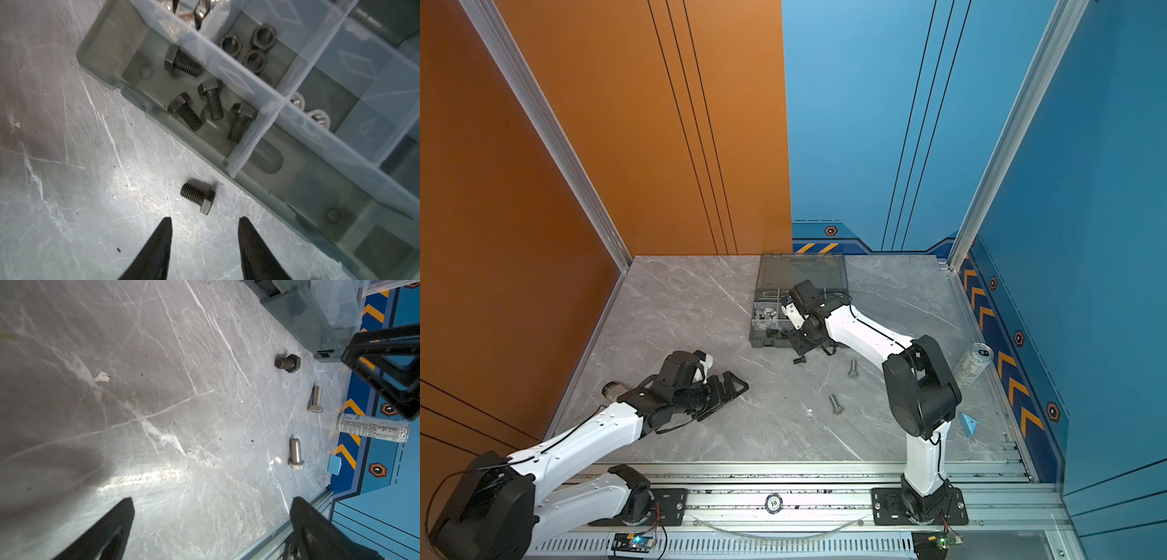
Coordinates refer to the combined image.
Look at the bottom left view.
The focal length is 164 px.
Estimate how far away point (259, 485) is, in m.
0.249
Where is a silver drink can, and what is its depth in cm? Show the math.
Location: (373, 427)
Edge pixels: (371, 437), (374, 417)
Size in pixels = sqrt((374 - 371)^2 + (437 - 417)^2) = 20 px
Real size: about 5.4 cm
Depth = focal length * real size / size in pixels = 164 * 5.4 / 20 = 44.3 cm
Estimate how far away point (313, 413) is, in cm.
36.1
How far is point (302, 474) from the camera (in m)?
0.370
